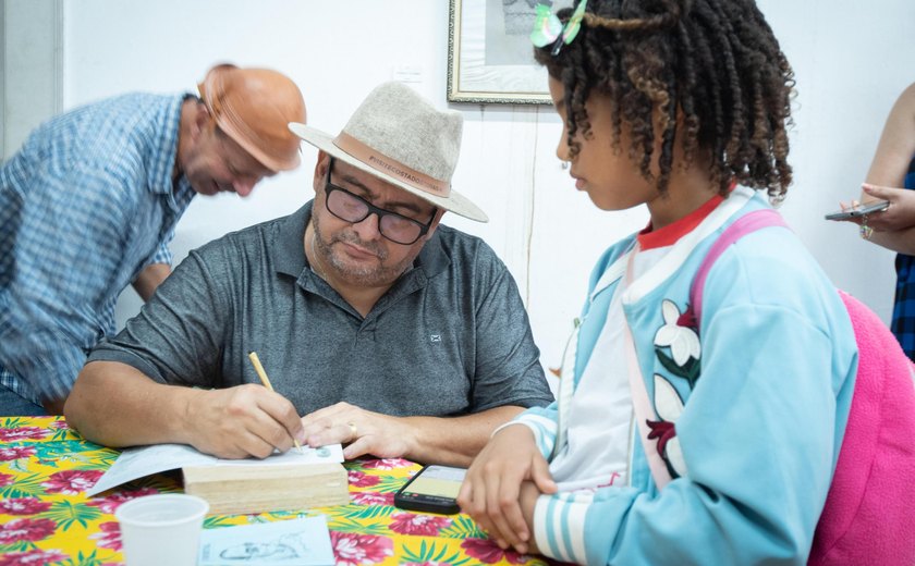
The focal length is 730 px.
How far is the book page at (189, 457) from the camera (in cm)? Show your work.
Edge pixels: (96, 481), (342, 447)
Real size across the view ≈ 38.4 cm
Apparent size = √((342 − 96)² + (481 − 447)²) = 248 px
Distance = focal length × real size / apparent size = 730 × 38.4 / 248 = 113.0 cm
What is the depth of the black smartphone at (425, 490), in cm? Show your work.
Edge pixels: (394, 496), (458, 496)
Real size across the view ≈ 9.3 cm
Apparent size = 458 − 394 = 64 px
Distance = focal length × real size / apparent size = 730 × 9.3 / 64 = 106.1 cm
